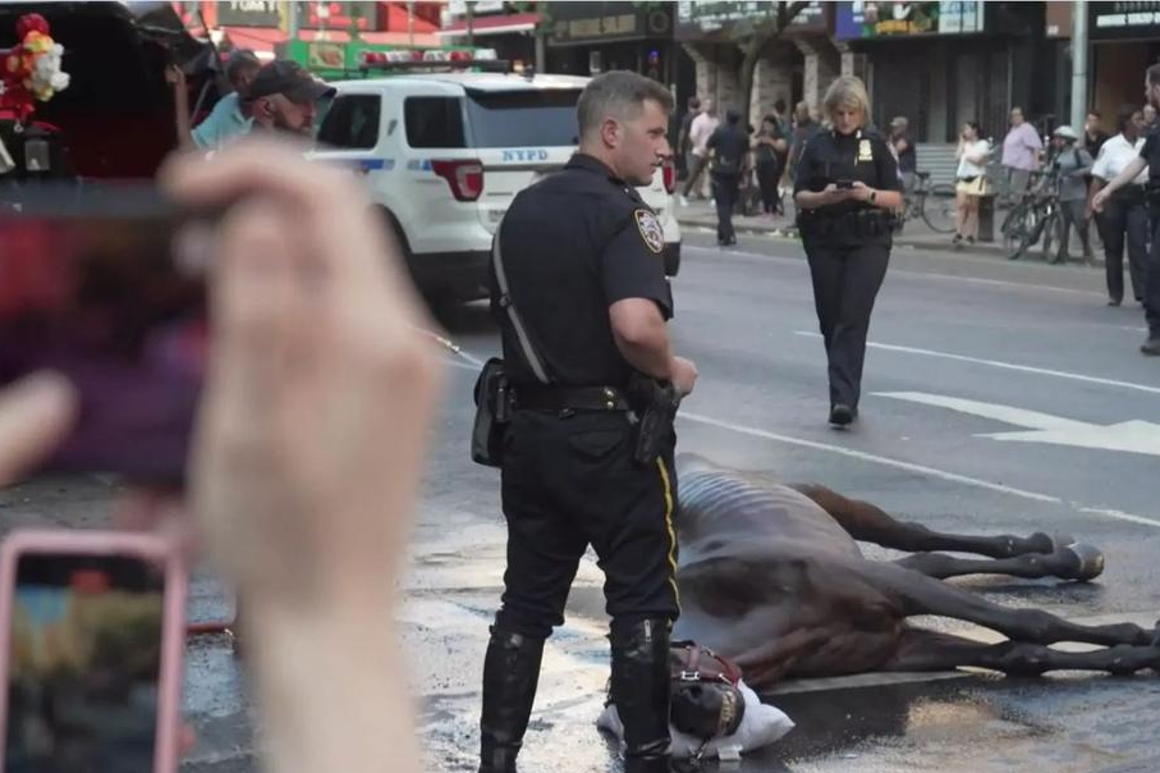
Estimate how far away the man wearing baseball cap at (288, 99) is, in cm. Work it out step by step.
Endpoints: (240, 94), (335, 94)
Actual span ≈ 29.5 cm
Apparent span = 335 - 240 = 95 px
Focal length ≈ 2260 px
Distance from the camera = focal length × actual span / apparent span = 2260 × 29.5 / 95 = 701.8 cm
